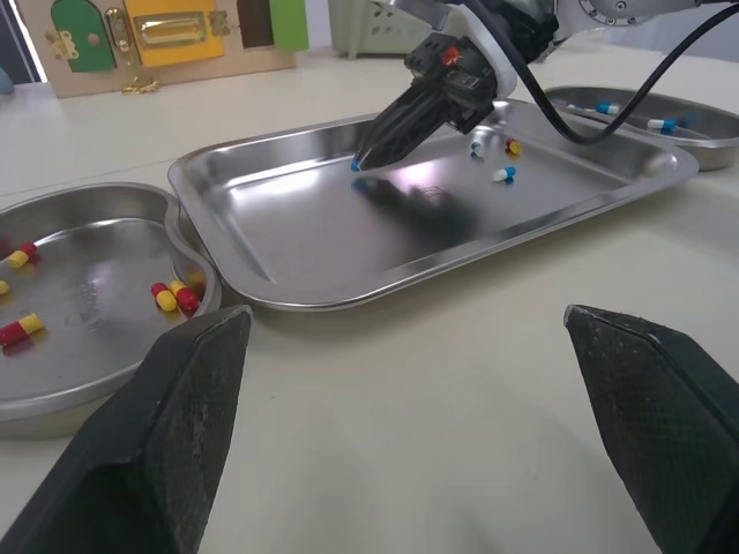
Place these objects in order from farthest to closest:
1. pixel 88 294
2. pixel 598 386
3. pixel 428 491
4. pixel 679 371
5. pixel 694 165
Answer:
pixel 694 165 → pixel 88 294 → pixel 428 491 → pixel 598 386 → pixel 679 371

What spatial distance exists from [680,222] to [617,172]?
64mm

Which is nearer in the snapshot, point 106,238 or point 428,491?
point 428,491

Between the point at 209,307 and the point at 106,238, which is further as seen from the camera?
the point at 106,238

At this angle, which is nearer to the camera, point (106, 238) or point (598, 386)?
point (598, 386)

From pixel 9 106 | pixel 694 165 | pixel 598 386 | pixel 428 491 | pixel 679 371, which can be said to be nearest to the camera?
pixel 679 371

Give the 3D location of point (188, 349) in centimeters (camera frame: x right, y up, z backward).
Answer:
(-3.0, -1.2, -7.3)

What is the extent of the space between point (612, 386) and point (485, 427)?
75 mm

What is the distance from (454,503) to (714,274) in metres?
0.178

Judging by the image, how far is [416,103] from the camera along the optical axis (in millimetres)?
290

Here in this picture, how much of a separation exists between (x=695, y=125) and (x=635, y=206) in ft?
0.539

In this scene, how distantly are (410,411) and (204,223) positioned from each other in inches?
5.30

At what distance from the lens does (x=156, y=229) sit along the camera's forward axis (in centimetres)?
25.5

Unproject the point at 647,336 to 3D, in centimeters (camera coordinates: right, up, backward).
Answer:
(4.6, -1.0, -7.6)

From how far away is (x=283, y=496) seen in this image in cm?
13.4

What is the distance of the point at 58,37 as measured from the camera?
481mm

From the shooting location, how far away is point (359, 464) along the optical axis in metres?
0.143

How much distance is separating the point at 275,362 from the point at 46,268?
0.469ft

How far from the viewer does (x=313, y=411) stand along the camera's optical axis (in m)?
0.160

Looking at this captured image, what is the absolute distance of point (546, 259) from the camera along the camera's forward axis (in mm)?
232

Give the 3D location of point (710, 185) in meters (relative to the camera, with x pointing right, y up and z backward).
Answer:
(0.221, 0.059, -0.298)

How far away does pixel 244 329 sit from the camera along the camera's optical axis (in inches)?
3.96

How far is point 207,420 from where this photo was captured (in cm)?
7.5
